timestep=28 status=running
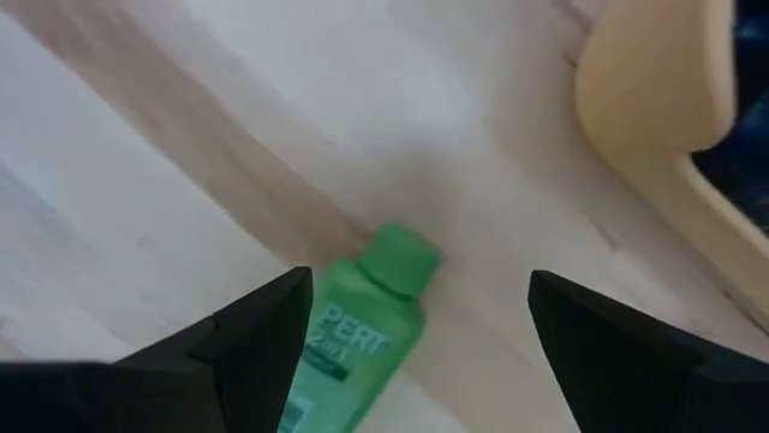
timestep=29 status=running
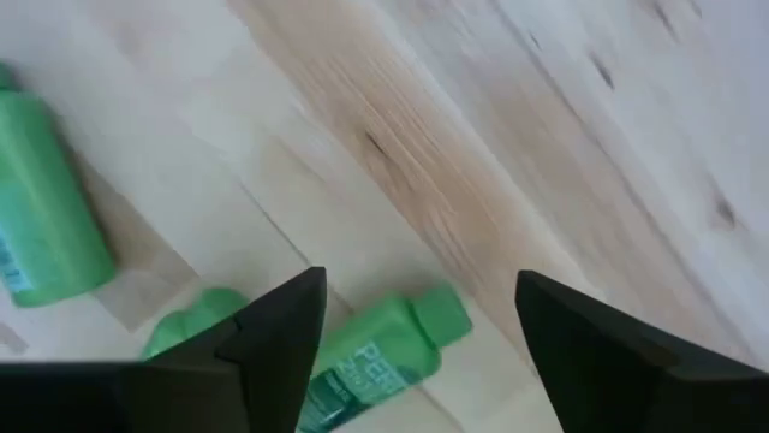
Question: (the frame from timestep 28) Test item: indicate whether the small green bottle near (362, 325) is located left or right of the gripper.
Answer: left

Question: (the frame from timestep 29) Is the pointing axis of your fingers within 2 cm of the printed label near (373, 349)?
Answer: no

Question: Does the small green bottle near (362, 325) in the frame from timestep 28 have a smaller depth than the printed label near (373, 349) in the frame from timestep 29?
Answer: yes

